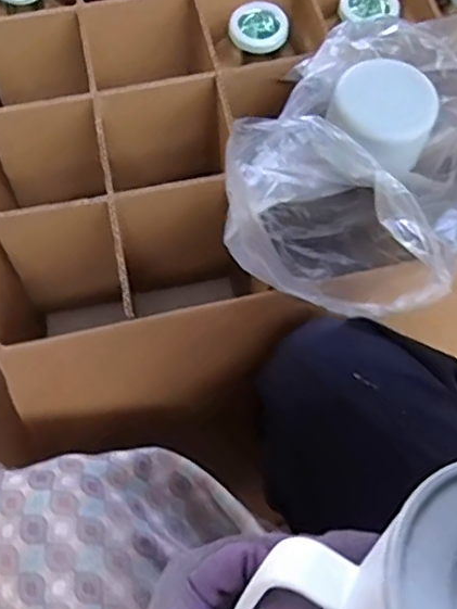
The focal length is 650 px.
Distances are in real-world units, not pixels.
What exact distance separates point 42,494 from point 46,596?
0.200ft

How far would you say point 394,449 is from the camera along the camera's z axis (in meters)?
0.428

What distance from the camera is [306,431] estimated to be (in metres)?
0.450

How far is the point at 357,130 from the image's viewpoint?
526mm

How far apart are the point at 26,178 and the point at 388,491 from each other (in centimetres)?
52.1

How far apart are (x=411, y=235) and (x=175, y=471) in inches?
9.52

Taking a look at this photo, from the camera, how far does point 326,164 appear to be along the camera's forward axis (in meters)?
0.550

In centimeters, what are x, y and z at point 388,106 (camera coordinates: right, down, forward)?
(12.9, -16.0, 53.5)

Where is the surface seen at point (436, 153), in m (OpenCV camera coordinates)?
(0.181, -0.131, 0.578)

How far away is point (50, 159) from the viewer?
0.731m

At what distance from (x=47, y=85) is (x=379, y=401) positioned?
1.663 ft

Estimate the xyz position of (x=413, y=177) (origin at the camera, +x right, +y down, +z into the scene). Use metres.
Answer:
(0.150, -0.103, 0.539)

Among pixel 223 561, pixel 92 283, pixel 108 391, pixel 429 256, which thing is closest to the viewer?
pixel 223 561

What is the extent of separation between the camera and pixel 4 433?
0.640 meters

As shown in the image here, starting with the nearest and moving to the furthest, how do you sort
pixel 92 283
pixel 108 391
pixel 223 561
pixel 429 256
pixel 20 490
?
pixel 223 561 → pixel 20 490 → pixel 429 256 → pixel 108 391 → pixel 92 283

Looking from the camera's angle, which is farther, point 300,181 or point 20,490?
point 300,181

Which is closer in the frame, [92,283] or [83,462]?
[83,462]

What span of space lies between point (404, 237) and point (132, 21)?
38.7cm

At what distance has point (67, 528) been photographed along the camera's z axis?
0.399m

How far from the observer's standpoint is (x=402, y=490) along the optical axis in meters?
0.432

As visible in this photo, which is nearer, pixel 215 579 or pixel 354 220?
pixel 215 579

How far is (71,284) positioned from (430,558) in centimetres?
53.0

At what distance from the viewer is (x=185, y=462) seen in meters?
0.475
